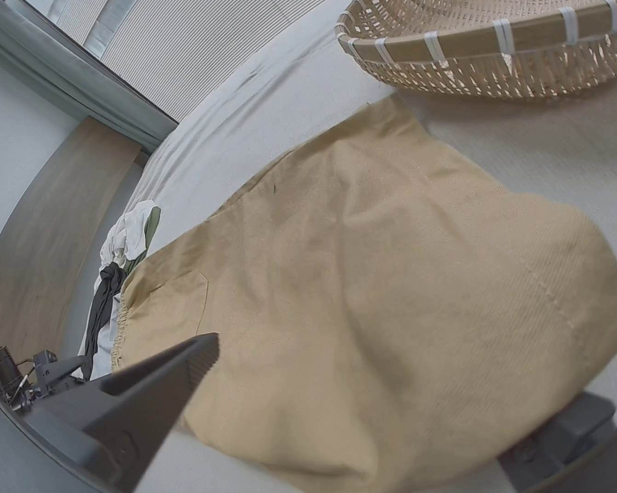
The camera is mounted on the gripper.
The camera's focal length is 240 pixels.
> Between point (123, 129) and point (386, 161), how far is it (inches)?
Approx. 60.3 inches.
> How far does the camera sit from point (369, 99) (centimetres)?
Approx. 20.4 centimetres.
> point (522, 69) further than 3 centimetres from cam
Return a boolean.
True
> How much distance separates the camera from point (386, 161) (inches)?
Approx. 5.4 inches.
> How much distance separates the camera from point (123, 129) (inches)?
Approx. 40.8 inches.
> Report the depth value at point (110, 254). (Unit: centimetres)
Approx. 54.3 centimetres.
